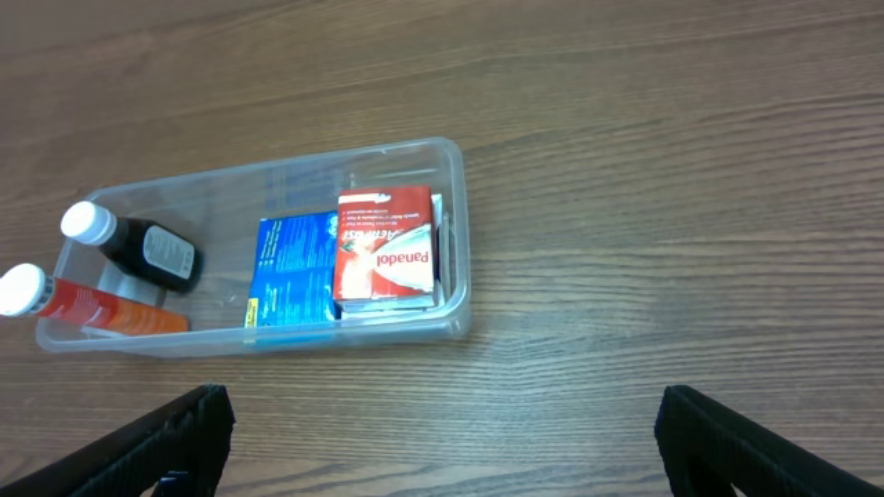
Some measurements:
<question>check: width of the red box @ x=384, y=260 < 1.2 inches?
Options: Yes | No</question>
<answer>No</answer>
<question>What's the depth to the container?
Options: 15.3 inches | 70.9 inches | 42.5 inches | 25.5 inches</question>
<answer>15.3 inches</answer>
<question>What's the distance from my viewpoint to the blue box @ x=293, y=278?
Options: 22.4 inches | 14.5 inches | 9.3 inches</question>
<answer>14.5 inches</answer>
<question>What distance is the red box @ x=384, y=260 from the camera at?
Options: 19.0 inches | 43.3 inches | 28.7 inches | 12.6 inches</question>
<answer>12.6 inches</answer>
